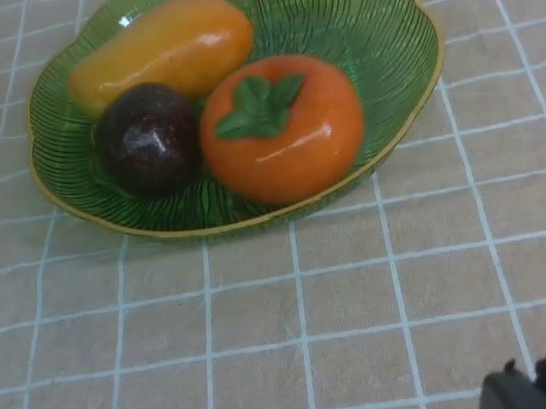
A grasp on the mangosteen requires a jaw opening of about 5.6 cm.
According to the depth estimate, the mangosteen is 42.9 cm from the camera.
